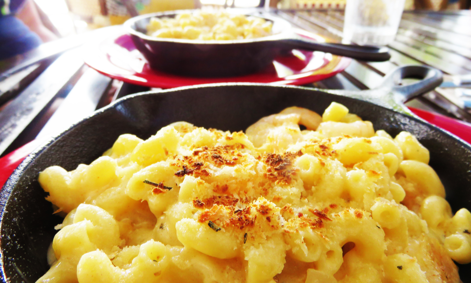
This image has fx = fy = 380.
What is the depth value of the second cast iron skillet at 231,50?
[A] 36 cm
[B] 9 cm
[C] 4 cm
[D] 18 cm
[A] 36 cm
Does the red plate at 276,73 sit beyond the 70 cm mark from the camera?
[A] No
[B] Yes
[A] No
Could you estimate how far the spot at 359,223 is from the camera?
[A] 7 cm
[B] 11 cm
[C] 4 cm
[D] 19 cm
[D] 19 cm
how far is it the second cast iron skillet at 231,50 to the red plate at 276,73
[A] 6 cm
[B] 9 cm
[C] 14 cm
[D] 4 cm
[A] 6 cm
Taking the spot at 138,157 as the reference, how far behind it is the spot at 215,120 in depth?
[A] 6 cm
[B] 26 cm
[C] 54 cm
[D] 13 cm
[A] 6 cm
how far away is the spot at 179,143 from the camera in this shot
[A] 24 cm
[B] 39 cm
[A] 24 cm
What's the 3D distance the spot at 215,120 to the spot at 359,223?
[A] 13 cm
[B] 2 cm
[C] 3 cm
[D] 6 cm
[A] 13 cm
